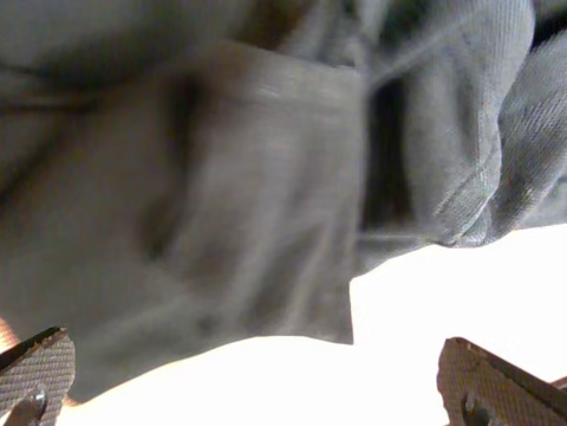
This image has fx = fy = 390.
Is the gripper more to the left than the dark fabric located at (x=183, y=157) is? nope
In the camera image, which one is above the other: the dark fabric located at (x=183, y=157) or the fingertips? the dark fabric located at (x=183, y=157)
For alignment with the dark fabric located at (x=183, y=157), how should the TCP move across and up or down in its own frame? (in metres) left by 0.029m, up by 0.025m
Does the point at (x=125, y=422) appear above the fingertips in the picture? nope
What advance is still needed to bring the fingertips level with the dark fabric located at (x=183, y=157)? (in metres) 0.077m
